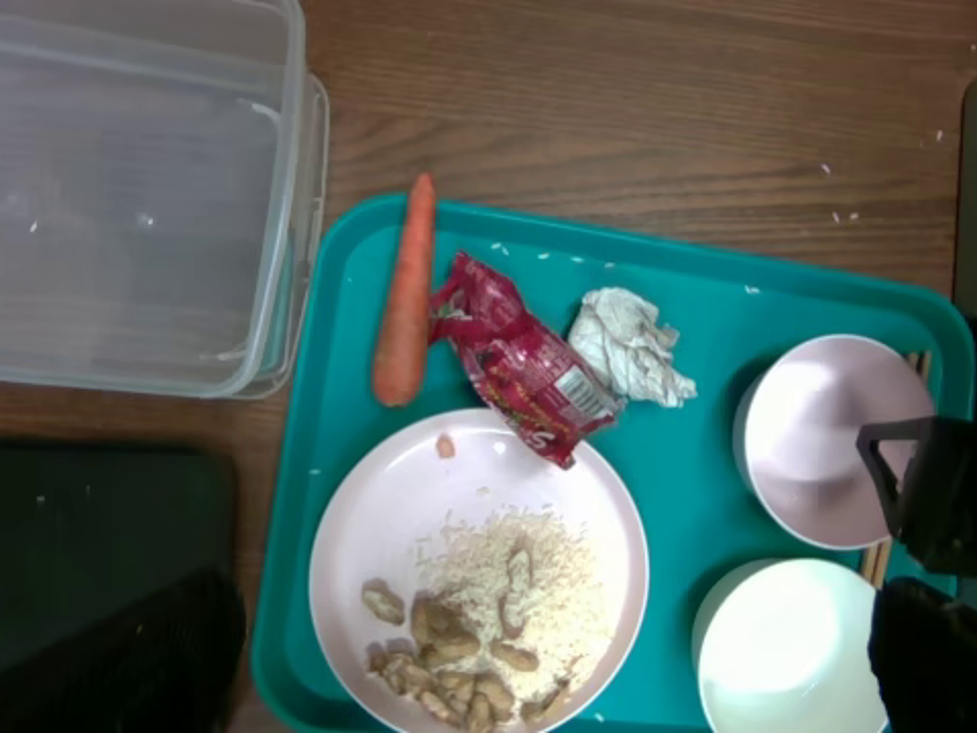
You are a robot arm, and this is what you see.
**Report the longest visible dimension of the red wrapper. Round it.**
11cm.

